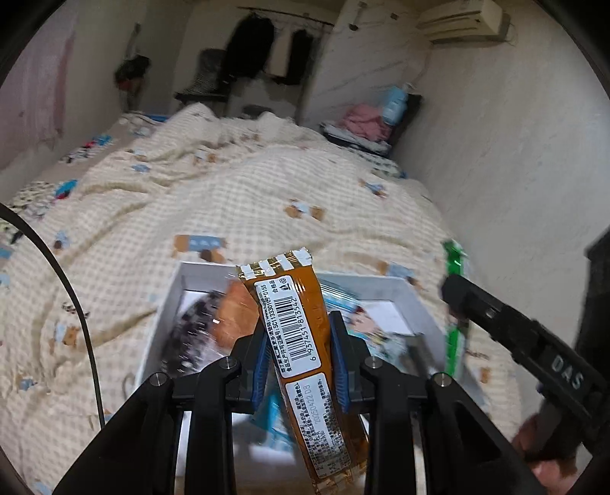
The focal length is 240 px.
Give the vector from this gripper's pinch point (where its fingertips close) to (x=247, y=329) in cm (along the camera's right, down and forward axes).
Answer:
(-3.8, 1.7, 3.4)

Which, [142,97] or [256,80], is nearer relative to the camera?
[142,97]

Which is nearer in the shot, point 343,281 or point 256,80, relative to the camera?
point 343,281

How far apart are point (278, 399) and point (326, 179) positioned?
1.381 feet

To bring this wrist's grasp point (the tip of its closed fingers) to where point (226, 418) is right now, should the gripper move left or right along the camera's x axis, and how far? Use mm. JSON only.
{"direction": "left", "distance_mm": 20}

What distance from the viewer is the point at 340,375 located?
0.076 metres

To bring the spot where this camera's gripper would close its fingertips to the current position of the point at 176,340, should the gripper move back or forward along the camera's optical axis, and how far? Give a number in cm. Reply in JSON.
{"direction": "forward", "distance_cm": 2.7}

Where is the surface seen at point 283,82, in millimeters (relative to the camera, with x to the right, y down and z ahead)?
(-137, -1602, 1659)

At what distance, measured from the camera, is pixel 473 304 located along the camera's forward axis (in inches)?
3.72

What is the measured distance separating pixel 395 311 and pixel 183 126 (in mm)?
746

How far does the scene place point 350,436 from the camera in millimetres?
85

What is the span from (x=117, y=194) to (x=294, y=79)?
6.263 feet

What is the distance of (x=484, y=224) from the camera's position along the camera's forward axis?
0.661 metres

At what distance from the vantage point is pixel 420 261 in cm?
36.8

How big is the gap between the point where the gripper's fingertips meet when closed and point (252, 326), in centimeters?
5.2

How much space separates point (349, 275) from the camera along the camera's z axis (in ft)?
0.839

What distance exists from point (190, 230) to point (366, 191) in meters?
0.361

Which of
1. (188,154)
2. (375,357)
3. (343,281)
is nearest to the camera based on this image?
(375,357)

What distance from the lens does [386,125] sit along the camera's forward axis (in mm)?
1236

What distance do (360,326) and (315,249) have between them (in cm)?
14.3

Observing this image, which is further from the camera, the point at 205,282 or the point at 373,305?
the point at 373,305

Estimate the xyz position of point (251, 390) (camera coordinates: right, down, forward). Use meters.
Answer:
(-0.016, 0.043, 0.068)

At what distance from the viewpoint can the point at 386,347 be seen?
0.196m

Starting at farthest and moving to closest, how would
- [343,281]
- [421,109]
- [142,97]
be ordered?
[142,97] > [421,109] > [343,281]

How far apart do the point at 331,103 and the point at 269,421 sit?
2.066m

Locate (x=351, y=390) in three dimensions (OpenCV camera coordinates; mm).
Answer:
(18, 43, 68)

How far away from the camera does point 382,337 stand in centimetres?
21.0
